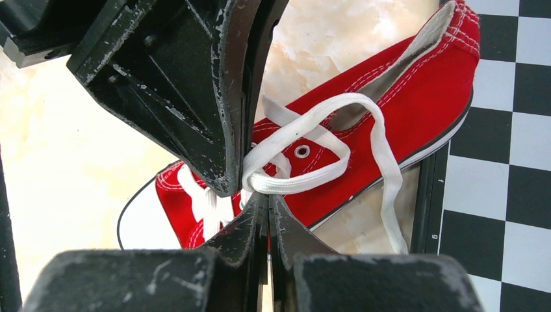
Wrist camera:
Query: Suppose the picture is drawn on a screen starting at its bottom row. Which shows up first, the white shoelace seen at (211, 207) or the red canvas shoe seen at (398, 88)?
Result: The white shoelace
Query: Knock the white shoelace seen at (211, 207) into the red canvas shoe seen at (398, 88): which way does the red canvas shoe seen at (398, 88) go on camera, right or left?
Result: Right
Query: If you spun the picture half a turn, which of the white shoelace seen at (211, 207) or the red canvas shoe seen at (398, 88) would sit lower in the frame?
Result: The red canvas shoe
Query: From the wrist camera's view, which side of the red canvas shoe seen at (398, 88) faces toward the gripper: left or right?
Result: Left
